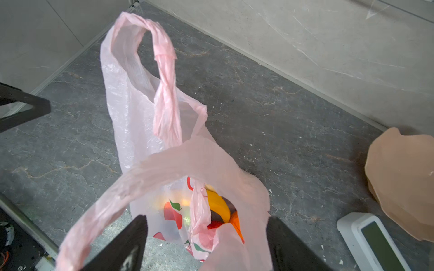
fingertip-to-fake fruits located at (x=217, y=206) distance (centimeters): 25
